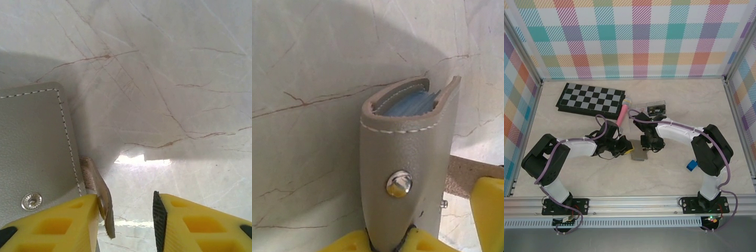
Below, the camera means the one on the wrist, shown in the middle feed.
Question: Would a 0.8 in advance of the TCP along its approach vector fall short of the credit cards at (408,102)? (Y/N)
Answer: Y

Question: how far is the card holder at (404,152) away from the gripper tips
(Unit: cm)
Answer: 4.0 cm

